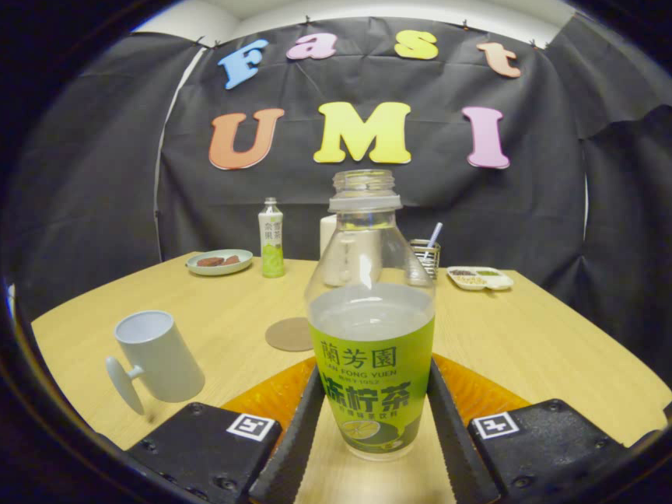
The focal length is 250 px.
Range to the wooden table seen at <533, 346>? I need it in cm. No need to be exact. 24 centimeters
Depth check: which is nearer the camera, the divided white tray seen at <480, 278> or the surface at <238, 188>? The divided white tray seen at <480, 278>
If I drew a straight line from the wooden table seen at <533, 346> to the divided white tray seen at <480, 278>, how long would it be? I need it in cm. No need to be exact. 27 centimeters
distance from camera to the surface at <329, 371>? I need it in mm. 108 millimeters
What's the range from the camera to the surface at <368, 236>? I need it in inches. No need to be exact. 4 inches
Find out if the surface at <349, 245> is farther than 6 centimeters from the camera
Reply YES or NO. YES
